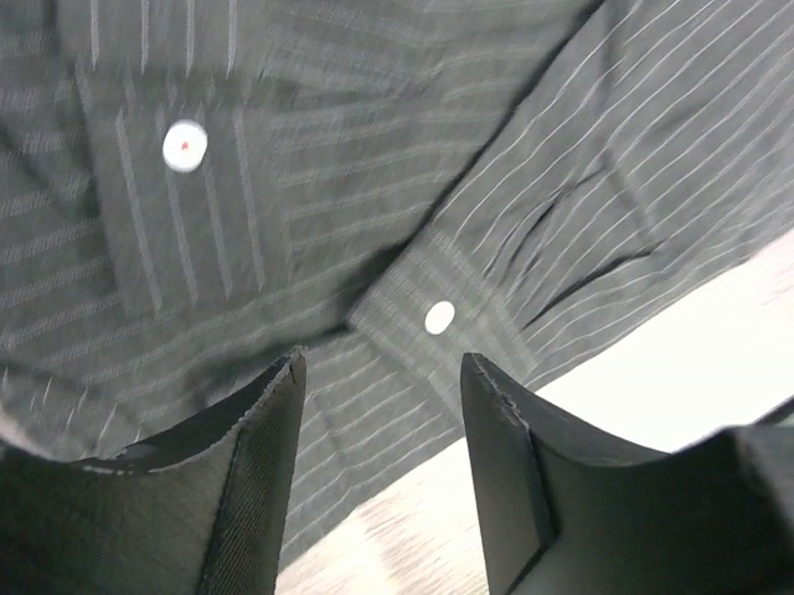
The left/right gap between the gripper fingers and the buttoned cuff measures 2.1 cm to the right.
The distance from the camera to the buttoned cuff is 21.2 cm.
